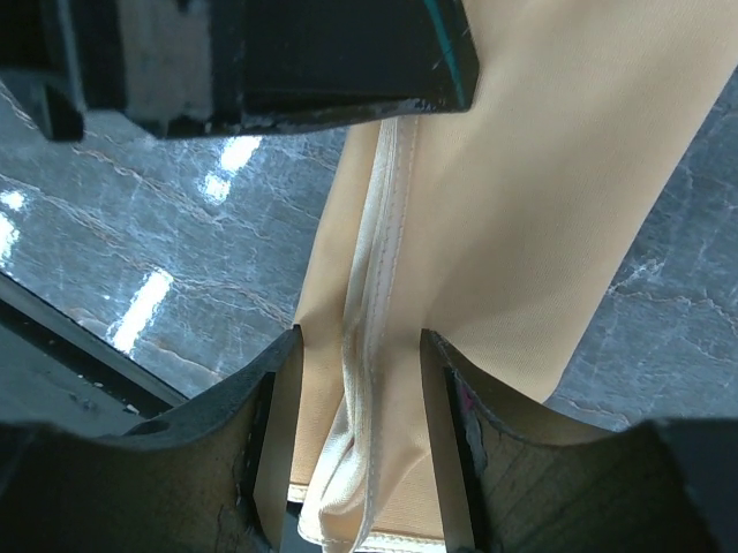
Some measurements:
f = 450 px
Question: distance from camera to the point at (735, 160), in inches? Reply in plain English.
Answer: From the viewpoint of this photo, the point at (735, 160) is 4.9 in away.

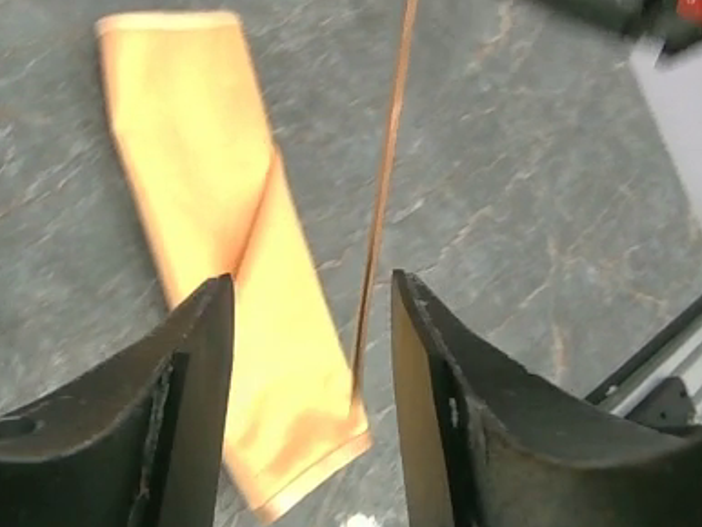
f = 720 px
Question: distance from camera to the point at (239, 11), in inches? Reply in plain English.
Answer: From the viewpoint of this photo, the point at (239, 11) is 16.6 in away.

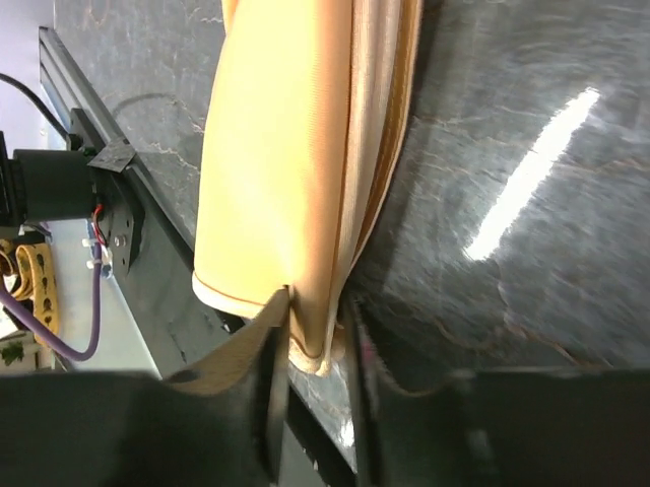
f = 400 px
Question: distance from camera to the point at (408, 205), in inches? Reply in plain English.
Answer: From the viewpoint of this photo, the point at (408, 205) is 5.1 in away.

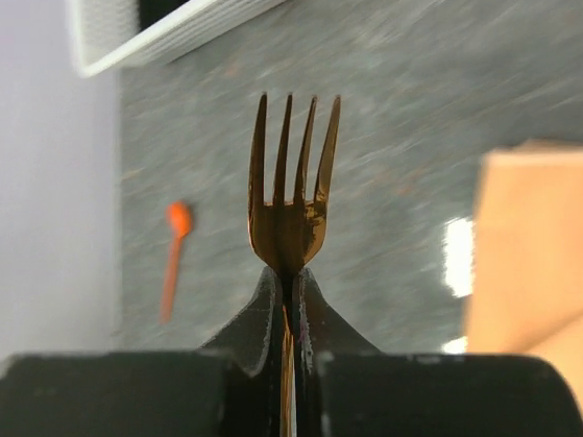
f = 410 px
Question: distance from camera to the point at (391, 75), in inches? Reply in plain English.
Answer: From the viewpoint of this photo, the point at (391, 75) is 13.8 in away.

